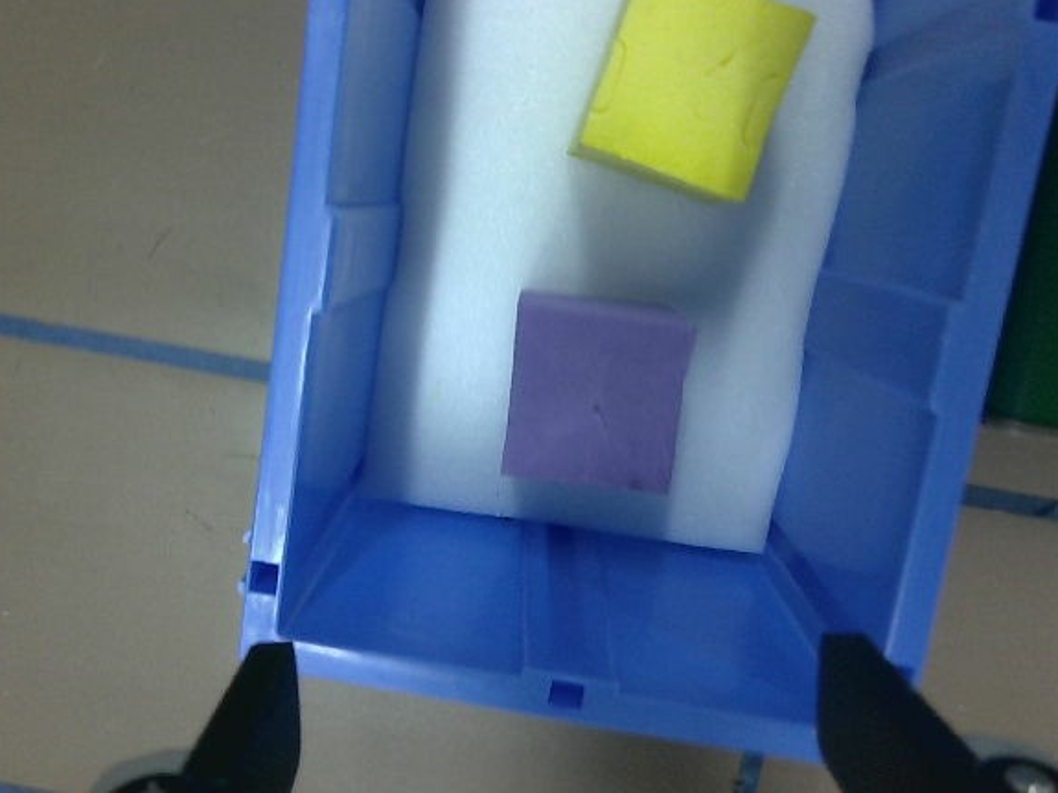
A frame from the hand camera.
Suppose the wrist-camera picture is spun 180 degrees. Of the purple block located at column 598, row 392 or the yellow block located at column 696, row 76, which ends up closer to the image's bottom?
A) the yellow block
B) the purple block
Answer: A) the yellow block
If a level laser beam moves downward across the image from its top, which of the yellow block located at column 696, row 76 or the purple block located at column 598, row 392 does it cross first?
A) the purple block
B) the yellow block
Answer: B) the yellow block
